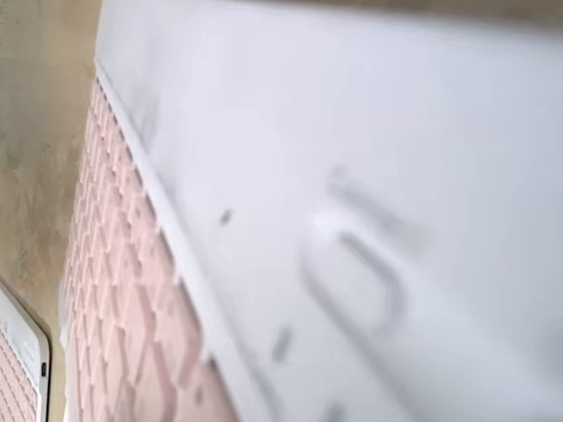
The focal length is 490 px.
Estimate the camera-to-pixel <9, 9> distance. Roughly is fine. About 0.43 meters.
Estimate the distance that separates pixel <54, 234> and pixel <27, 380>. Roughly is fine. About 0.10 meters.
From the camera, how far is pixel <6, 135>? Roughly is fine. About 0.42 meters.
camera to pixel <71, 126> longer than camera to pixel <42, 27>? No.
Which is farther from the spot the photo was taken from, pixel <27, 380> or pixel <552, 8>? Pixel <27, 380>.
